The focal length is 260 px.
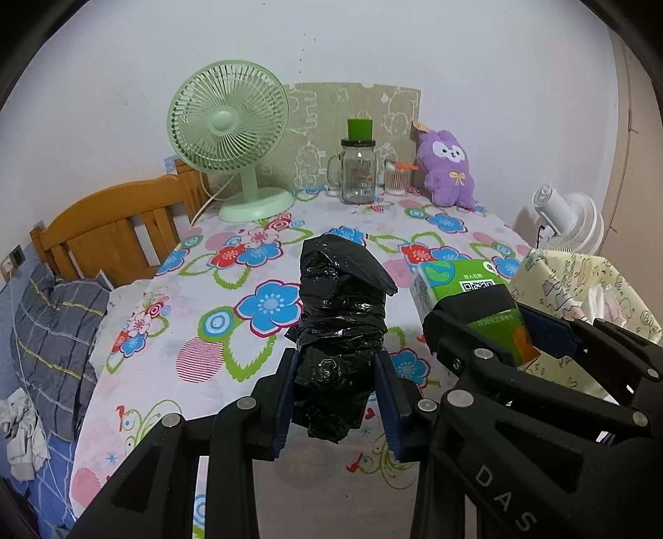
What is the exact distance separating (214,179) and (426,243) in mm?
547

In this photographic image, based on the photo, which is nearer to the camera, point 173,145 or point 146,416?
point 146,416

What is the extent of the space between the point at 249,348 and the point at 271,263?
0.502ft

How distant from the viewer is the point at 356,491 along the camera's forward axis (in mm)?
140

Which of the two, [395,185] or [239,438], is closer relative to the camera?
[239,438]

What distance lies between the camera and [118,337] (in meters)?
0.243

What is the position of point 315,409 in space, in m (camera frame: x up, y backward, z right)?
(-0.052, -0.102, -0.008)

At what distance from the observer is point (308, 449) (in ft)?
0.548

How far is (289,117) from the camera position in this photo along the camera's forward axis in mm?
510

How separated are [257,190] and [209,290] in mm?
289

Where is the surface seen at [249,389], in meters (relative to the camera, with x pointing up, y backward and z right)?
(-0.089, -0.208, -0.076)

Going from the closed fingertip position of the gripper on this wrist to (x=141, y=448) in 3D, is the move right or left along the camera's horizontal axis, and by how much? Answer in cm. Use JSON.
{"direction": "left", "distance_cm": 5.6}

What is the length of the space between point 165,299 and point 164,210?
0.433 meters

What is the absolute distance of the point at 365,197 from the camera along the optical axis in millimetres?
515

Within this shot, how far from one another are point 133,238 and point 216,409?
0.733 metres

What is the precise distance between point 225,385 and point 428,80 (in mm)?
752

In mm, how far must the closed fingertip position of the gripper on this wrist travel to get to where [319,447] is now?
94

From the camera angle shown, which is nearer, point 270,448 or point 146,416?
point 270,448

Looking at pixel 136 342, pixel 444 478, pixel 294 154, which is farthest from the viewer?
pixel 294 154

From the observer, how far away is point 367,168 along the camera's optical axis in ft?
1.575

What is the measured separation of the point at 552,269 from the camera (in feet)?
0.675

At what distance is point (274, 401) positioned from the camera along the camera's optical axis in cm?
8.0

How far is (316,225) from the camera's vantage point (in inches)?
17.71

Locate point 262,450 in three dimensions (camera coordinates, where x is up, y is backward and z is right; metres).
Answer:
(-0.049, -0.065, -0.022)

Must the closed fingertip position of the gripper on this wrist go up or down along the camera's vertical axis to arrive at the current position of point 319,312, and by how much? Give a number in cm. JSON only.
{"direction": "up", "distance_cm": 2.3}

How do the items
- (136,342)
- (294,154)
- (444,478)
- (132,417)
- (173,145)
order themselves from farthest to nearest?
(294,154) > (173,145) > (136,342) > (132,417) > (444,478)

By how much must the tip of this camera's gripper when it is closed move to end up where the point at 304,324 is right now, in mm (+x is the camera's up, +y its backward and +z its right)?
(17, -2, -15)
